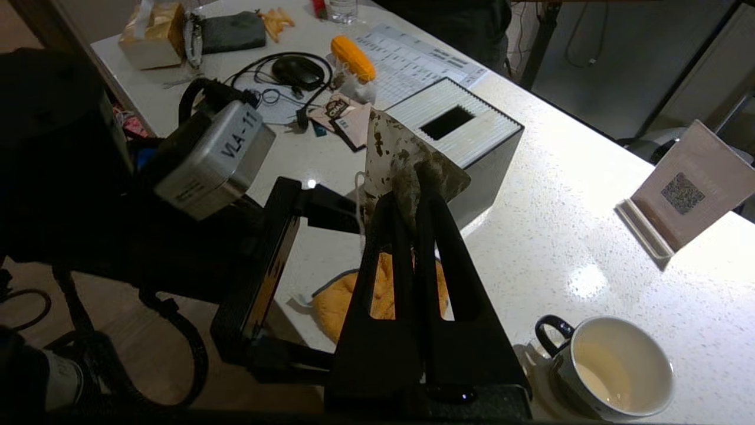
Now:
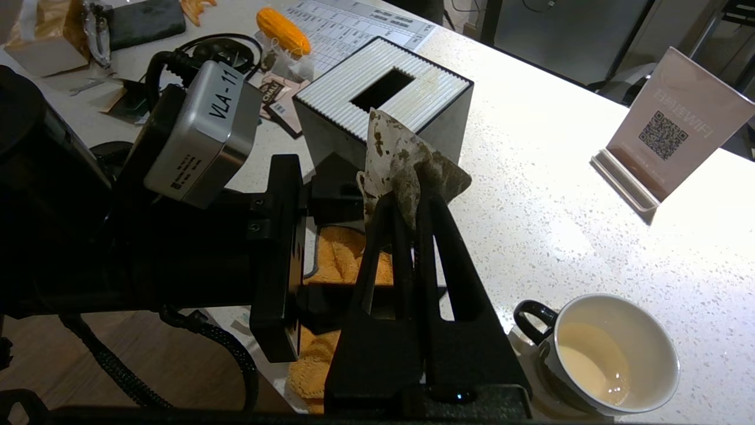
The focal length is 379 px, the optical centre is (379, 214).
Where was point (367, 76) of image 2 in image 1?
[434, 110]
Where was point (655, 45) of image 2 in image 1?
[685, 113]
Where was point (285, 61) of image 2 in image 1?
[352, 84]
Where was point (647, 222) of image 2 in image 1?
[661, 268]
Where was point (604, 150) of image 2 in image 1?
[628, 200]
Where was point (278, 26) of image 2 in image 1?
[350, 52]
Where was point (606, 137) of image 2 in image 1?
[631, 189]
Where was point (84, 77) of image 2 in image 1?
[177, 73]
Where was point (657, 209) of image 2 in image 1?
[671, 258]
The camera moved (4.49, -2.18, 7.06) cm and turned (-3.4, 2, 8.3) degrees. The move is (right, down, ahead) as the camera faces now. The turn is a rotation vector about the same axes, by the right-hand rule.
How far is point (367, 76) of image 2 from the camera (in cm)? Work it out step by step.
Same point in image 1: (434, 110)
Lens distortion: small
Without the rotation = (434, 110) rotated by (3.4, -2, -8.3) degrees = (404, 80)
Disparity in x = 404 - 367 = 37 px
Pixels from centre = 404 - 379 = 25 px
Depth = (focal length * move right - pixels from centre * move ahead) / disparity = (379 * 4.49 - 25 * 7.06) / 37 = (1701.71 - 176.5) / 37 = 1525.21 / 37 = 41.2 cm
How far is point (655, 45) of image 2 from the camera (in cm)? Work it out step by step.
Same point in image 1: (685, 113)
Lens distortion: small
Without the rotation = (685, 113) rotated by (3.4, -2, -8.3) degrees = (651, 49)
Disparity in x = 651 - 655 = -4 px, too small to triangulate
Depth by eye ≈ 136.6 cm
